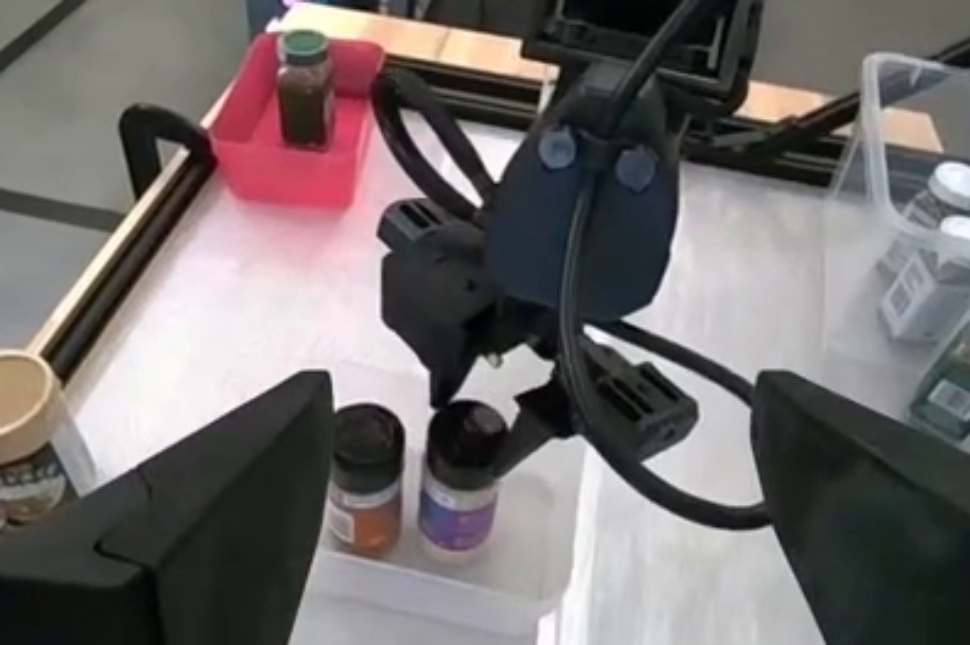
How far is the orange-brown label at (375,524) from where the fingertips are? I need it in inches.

14.4 inches

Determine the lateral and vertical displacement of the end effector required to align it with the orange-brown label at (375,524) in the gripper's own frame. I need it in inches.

left 2.8 inches / down 9.1 inches

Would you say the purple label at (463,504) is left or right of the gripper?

left

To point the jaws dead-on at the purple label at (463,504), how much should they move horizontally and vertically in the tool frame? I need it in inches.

left 0.8 inches / down 8.3 inches

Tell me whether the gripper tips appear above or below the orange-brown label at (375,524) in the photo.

above

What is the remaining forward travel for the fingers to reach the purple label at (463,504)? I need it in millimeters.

266 millimeters

